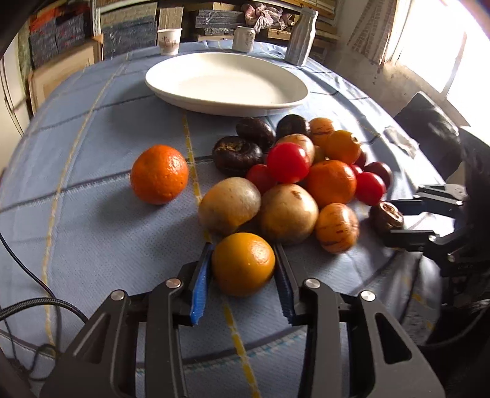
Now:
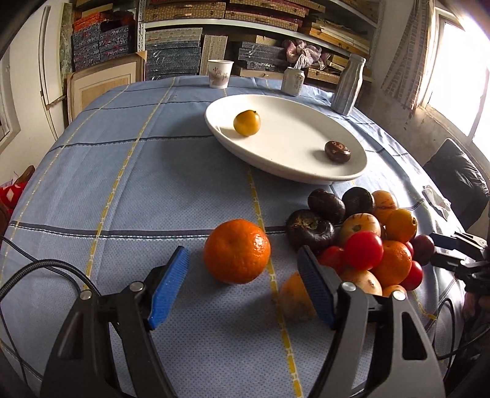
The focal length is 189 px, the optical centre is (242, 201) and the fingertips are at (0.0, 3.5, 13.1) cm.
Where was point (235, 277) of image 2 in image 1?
[154, 193]
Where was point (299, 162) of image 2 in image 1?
[229, 97]
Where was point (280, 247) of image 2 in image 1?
[208, 173]
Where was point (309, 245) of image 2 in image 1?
[233, 166]
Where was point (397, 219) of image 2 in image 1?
[335, 140]
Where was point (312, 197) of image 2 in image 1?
[238, 124]
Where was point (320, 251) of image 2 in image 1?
[246, 170]
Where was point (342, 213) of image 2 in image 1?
[270, 136]
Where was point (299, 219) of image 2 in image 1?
[223, 143]
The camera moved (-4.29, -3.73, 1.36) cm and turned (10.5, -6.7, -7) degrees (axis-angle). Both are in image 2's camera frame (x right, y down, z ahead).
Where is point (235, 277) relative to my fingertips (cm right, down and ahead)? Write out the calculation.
In image 1: (154, 193)
Lens distortion: too large to triangulate
Depth ≈ 11.4 cm
Right of the camera ≈ -0.4 cm
Down from the camera ≈ 4.9 cm
From the fingertips = (right, down, depth) − fingertips = (-0.4, 4.9, 11.4) − (0.0, 3.5, 13.1) = (-0.4, 1.4, -1.7) cm
If I closed now, would that point be between the fingertips? yes
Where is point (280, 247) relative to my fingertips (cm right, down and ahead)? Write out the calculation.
In image 1: (208, 173)
Lens distortion: small
Corrected for the turn = (208, 173) rotated by (-10.5, 6.7, 7) degrees = (232, 205)
Shift in x = 232 − 280 = -48 px
Pixels from centre = 232 − 242 = -10 px
Depth = (focal length × move right − pixels from centre × move ahead) ÷ shift = (189 × (-4.29) − (-10) × 1.36) ÷ (-48) = (-810.81 − (-13.6)) ÷ (-48) = -797.21 ÷ (-48) = 16.6 cm
Right of the camera ≈ 3.5 cm
Down from the camera ≈ 4.1 cm
From the fingertips = (right, down, depth) − fingertips = (3.5, 4.1, 16.6) − (0.0, 3.5, 13.1) = (3.5, 0.6, 3.5) cm
If I closed now, would that point be between the fingertips? no
